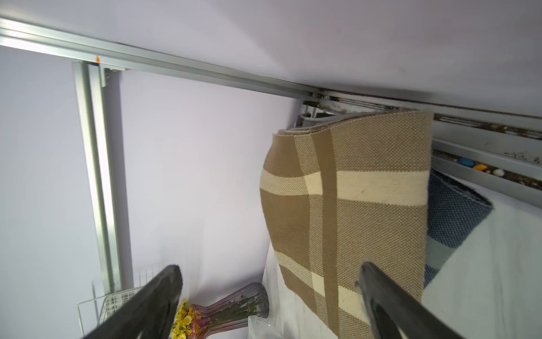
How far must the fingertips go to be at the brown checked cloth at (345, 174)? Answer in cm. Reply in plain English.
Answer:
Measured from the fingertips, the brown checked cloth is 16.5 cm away.
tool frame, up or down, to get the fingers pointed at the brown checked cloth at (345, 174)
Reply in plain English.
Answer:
In the gripper's own frame, pointing straight at the brown checked cloth at (345, 174) requires the gripper to move down.
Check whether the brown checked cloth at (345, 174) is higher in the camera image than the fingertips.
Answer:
Yes.
